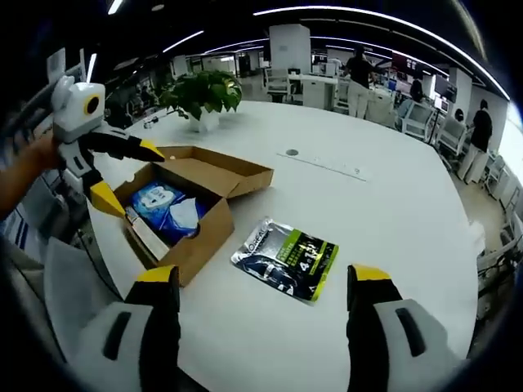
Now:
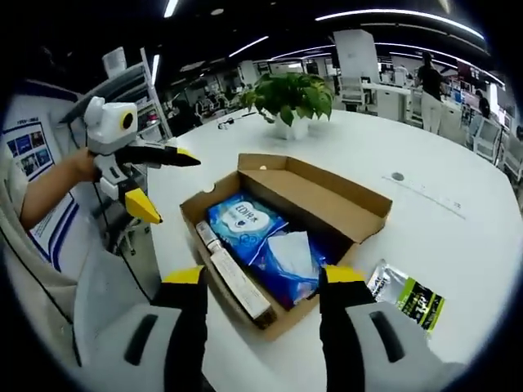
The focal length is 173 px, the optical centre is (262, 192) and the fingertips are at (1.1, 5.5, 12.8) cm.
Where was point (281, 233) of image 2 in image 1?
[179, 202]
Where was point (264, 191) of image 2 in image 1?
[170, 175]
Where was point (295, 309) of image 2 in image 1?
[178, 246]
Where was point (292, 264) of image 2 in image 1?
[185, 221]
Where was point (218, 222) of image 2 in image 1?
[139, 205]
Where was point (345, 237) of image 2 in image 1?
[216, 195]
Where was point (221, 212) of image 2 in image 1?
[141, 197]
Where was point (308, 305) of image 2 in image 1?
[191, 243]
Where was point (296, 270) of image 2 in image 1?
[187, 225]
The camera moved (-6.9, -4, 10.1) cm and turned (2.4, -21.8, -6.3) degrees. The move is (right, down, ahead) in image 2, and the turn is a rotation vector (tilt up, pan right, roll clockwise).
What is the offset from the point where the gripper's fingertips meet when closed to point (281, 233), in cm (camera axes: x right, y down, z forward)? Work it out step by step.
In image 1: (179, 202)
Lens distortion: too large to triangulate
Depth by eye ≈ 26.4 cm
Right of the camera ≈ 3.1 cm
Down from the camera ≈ 6.3 cm
Offset = (right, down, depth) − fingertips = (3.1, 6.3, 26.4) − (1.1, 5.5, 12.8) = (2.0, 0.8, 13.6) cm
Between the fingers? no
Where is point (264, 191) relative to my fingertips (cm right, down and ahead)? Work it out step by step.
In image 1: (170, 175)
Lens distortion: too large to triangulate
Depth by eye ≈ 32.1 cm
Right of the camera = (x − centre x) × depth / focal length = (264 − 262) × 32.1 / 173 = 0.4 cm
Down from the camera = (y − centre y) × depth / focal length = (191 − 192) × 32.1 / 173 = -0.2 cm
Offset = (right, down, depth) − fingertips = (0.4, -0.2, 32.1) − (1.1, 5.5, 12.8) = (-0.7, -5.7, 19.3) cm
Between the fingers? no
